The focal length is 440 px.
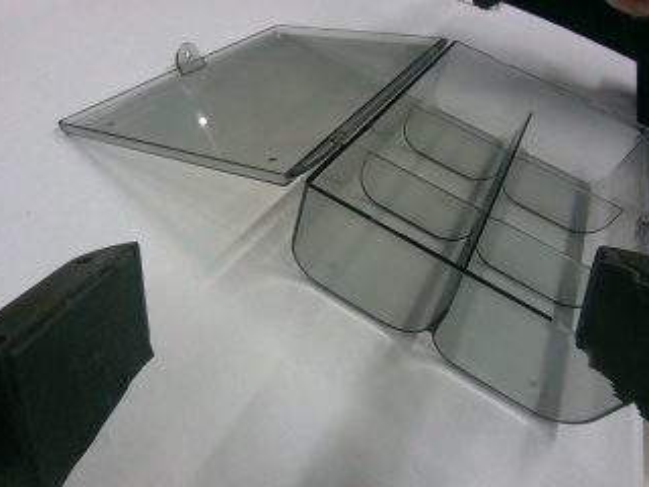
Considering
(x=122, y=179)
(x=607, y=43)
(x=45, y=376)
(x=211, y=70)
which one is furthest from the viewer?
(x=607, y=43)

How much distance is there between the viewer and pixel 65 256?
0.158 metres

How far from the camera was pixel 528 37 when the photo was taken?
0.440m

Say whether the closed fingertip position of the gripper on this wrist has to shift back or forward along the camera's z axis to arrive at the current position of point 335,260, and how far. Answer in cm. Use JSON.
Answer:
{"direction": "forward", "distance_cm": 4.8}

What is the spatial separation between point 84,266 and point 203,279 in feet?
0.289

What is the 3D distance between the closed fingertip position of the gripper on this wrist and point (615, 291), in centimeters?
5.7

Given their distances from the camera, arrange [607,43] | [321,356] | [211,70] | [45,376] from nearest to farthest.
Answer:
[45,376], [321,356], [211,70], [607,43]

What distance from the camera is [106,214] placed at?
0.175 metres

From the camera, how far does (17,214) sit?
6.50 inches

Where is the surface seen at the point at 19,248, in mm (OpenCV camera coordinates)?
(-110, 2, 156)

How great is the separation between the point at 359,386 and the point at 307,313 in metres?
0.033

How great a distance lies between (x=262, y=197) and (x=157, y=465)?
0.382 ft

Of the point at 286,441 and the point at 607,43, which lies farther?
the point at 607,43

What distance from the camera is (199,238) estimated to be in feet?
0.582

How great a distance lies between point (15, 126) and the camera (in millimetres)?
195

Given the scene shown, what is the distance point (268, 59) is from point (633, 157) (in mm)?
226

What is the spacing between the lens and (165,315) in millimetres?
152

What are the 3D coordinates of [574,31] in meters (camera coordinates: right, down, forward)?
(0.292, -0.247, 0.513)

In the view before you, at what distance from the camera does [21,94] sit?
0.211m

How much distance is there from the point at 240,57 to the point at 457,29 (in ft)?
0.759

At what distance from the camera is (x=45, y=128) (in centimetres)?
19.9

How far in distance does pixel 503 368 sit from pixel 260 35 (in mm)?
270

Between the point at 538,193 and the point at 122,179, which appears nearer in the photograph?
the point at 122,179

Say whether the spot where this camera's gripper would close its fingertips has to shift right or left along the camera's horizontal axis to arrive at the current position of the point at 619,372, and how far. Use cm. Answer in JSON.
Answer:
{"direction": "right", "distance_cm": 4.2}

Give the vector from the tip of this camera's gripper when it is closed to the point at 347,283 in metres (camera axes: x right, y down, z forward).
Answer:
(0.000, 0.007, 0.053)

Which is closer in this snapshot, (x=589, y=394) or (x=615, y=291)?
(x=615, y=291)

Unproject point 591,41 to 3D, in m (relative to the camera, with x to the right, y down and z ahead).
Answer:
(0.295, -0.223, 0.486)
